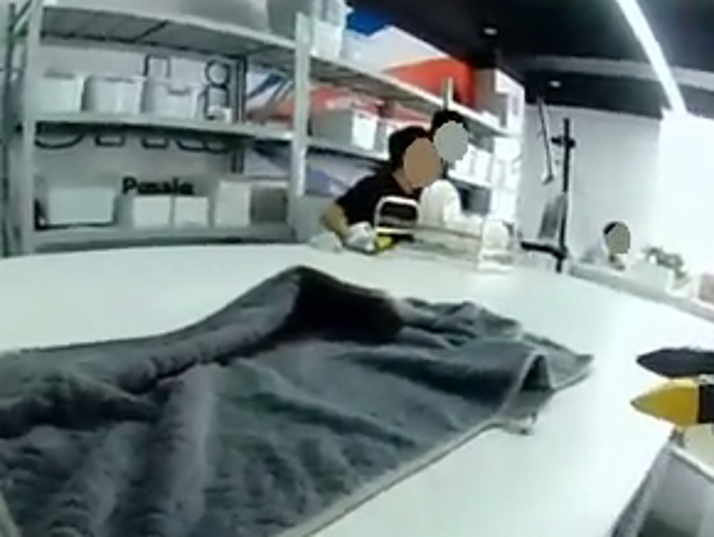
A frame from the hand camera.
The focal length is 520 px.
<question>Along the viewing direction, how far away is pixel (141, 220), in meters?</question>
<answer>2.605 meters</answer>
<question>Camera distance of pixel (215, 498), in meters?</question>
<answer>0.225 meters</answer>
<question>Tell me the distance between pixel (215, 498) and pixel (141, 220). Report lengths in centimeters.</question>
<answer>263.2 centimeters</answer>
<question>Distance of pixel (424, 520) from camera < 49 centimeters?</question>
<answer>Yes</answer>
